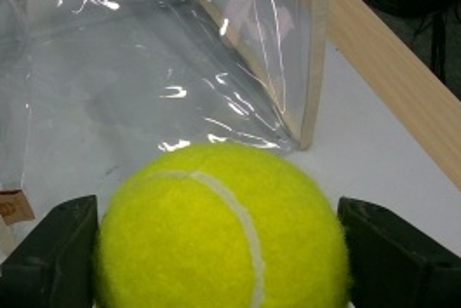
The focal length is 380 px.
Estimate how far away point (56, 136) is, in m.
0.304
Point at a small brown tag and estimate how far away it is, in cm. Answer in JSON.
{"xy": [11, 199], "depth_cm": 22.4}
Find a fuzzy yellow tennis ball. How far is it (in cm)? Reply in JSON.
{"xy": [223, 272], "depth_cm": 7.4}
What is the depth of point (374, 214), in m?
0.087
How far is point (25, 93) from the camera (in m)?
0.321
